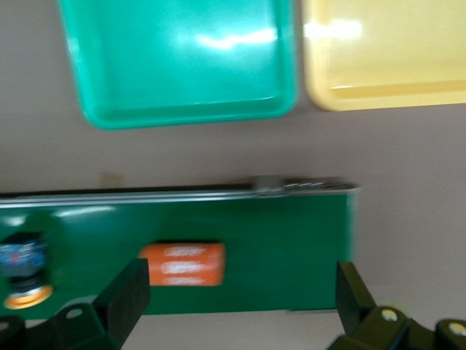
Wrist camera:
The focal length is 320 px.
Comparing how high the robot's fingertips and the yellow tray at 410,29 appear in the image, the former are lower.
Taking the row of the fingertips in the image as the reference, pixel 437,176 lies above it.
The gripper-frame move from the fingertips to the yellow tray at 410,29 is 182 mm to the right, 179 mm up and 230 mm forward.
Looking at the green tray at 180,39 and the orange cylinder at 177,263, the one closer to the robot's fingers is the orange cylinder.
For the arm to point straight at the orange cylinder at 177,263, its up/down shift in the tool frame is 79 mm down.
